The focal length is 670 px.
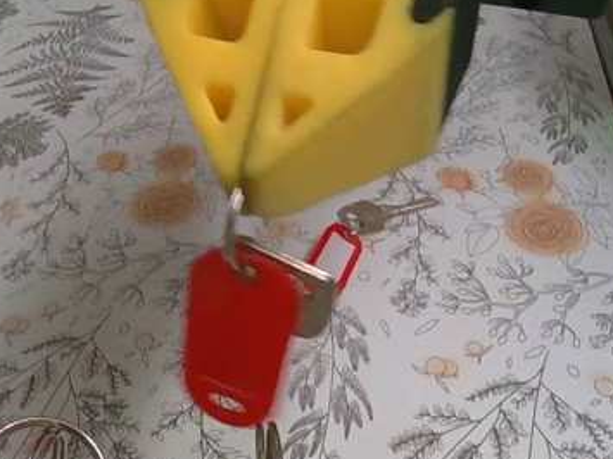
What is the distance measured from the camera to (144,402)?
11.15 inches

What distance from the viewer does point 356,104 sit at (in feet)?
0.334

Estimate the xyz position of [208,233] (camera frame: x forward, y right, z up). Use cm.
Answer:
(36.0, -5.3, -0.3)

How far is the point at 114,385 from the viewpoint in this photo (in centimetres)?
29.0

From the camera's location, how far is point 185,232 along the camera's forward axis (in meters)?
0.362

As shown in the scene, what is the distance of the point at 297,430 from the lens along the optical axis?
273mm

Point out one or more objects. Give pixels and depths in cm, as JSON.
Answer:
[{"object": "red-tagged keys", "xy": [237, 335], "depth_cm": 11.9}]

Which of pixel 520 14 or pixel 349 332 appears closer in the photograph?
pixel 349 332

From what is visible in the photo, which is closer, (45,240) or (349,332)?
(349,332)

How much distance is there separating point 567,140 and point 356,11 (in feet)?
1.097

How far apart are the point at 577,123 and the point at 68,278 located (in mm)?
308

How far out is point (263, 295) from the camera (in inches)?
4.53

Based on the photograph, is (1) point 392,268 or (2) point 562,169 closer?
(1) point 392,268

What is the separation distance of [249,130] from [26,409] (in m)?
0.231

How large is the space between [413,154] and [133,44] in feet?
1.430

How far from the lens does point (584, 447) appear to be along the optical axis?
26.5 cm

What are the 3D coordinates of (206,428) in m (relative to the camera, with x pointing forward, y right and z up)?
(0.274, -0.042, -0.084)

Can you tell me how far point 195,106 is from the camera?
106 mm
